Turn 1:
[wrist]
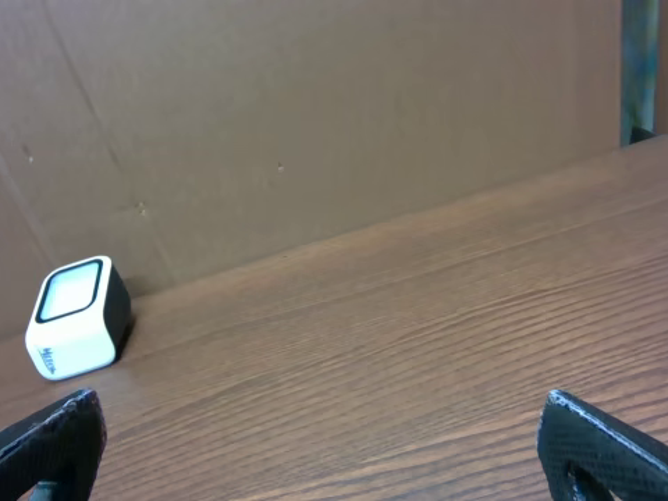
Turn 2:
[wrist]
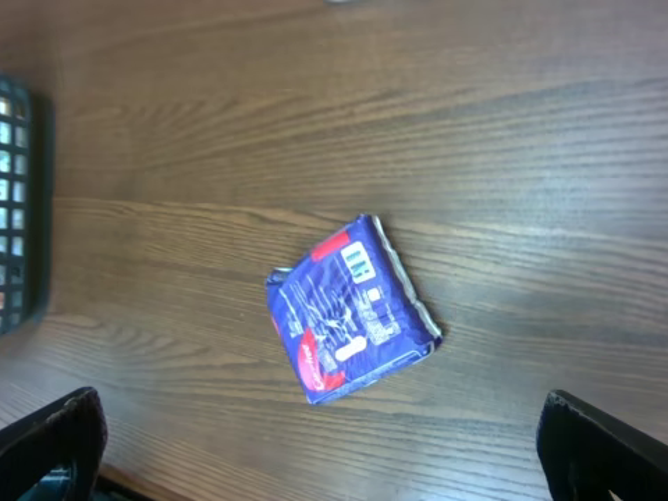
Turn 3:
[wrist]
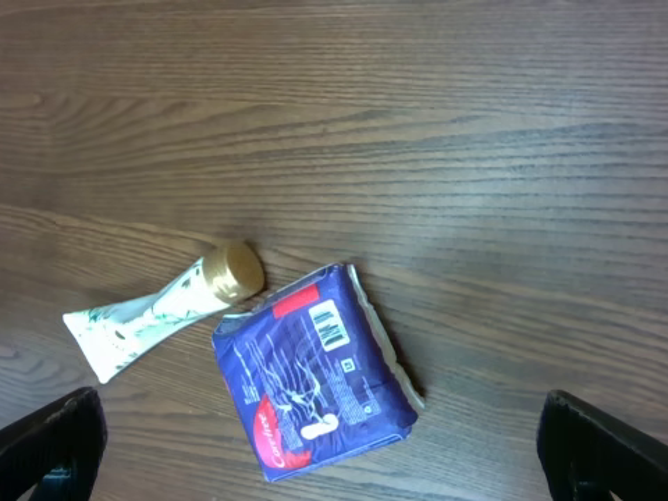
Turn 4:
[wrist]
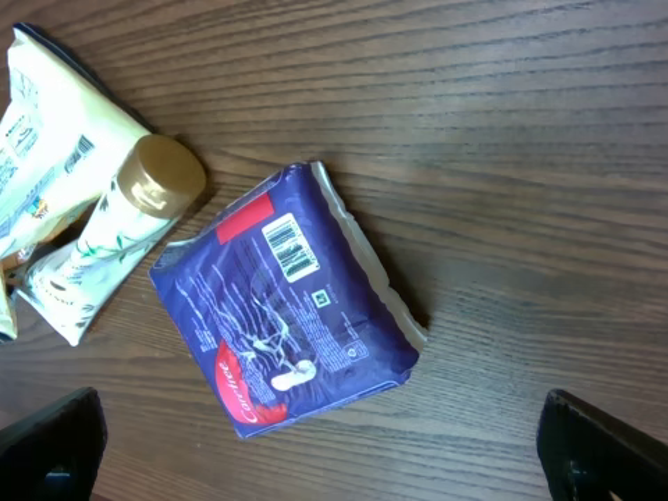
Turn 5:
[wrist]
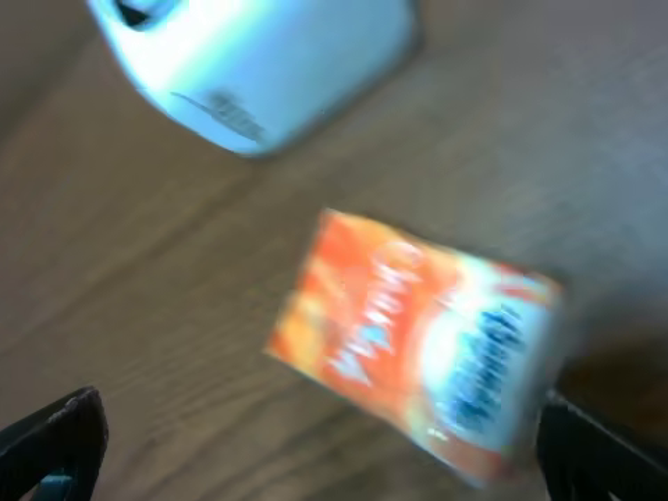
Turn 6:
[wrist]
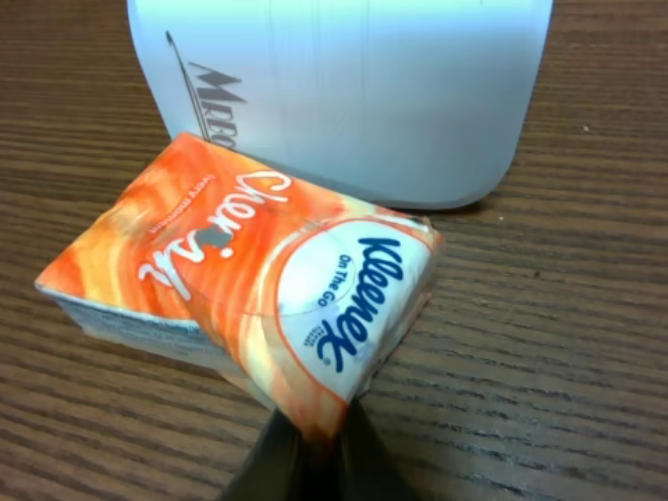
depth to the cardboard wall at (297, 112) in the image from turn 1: 57 centimetres
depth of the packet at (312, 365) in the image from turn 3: 32 centimetres
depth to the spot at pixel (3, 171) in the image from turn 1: 56 centimetres
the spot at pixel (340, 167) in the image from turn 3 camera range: 37 centimetres
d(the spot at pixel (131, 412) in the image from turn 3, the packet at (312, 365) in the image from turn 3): 24 centimetres
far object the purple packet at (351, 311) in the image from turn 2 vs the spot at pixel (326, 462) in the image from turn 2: the spot at pixel (326, 462) in the image from turn 2
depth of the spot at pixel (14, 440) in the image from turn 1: 7 centimetres
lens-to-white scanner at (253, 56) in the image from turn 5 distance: 15 centimetres
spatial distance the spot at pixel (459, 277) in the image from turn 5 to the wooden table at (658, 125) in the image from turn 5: 7 centimetres
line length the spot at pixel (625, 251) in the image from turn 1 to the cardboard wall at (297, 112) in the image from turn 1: 39 centimetres
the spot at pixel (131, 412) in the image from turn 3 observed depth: 45 centimetres
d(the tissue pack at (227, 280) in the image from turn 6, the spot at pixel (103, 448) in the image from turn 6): 6 centimetres
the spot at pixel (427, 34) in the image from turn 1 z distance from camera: 55 centimetres
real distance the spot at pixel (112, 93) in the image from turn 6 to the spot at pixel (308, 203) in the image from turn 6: 12 centimetres
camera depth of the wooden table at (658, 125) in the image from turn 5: 13 centimetres
